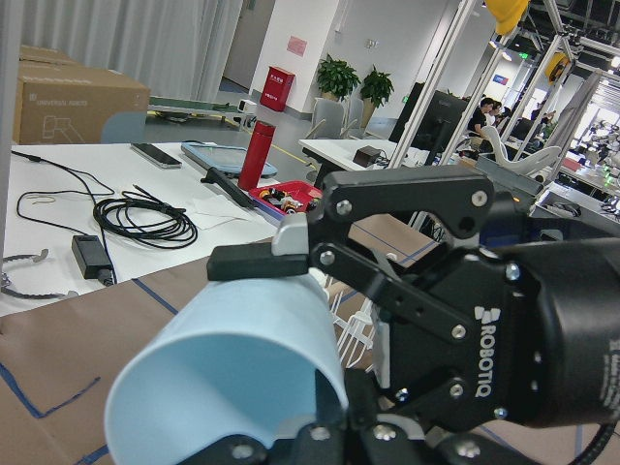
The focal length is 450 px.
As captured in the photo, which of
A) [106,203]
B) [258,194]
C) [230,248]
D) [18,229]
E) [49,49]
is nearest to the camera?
[230,248]

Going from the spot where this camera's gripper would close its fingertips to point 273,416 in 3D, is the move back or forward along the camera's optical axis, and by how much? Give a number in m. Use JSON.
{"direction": "forward", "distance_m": 0.026}

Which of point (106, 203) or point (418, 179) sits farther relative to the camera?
point (106, 203)

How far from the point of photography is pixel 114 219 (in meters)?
1.010

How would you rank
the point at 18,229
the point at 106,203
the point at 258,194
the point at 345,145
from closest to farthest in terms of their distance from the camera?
the point at 18,229, the point at 106,203, the point at 258,194, the point at 345,145

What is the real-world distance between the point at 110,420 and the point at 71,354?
495mm

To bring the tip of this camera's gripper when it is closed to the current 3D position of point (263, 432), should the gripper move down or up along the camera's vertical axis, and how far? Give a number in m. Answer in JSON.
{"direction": "down", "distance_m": 0.023}

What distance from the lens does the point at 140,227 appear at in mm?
1013

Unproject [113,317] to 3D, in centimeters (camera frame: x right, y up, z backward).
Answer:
(-28.5, -11.9, -64.5)

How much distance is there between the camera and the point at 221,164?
147.7 centimetres

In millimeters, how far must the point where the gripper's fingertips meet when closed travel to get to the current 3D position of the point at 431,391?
38

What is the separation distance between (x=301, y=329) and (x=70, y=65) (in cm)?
345.6

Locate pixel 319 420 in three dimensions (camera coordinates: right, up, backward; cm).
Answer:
(0.2, -5.1, -12.2)

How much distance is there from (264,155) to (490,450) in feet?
4.462

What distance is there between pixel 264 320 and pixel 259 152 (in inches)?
51.20

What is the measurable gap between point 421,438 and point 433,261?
0.234ft

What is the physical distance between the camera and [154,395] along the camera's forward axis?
16.1 centimetres

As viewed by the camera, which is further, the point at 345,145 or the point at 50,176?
the point at 345,145

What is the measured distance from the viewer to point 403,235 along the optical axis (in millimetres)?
1377

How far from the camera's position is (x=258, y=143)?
138.4cm

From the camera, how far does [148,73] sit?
3.987 meters

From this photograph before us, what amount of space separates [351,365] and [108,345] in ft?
1.209

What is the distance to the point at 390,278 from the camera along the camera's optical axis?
0.552 ft

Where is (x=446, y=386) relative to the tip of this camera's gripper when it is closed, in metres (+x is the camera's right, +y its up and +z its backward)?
(0.040, -0.002, -0.015)

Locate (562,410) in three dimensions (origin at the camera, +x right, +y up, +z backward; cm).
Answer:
(8.9, -6.3, -16.0)

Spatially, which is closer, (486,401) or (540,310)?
(540,310)

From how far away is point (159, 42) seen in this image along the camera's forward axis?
3.922 metres
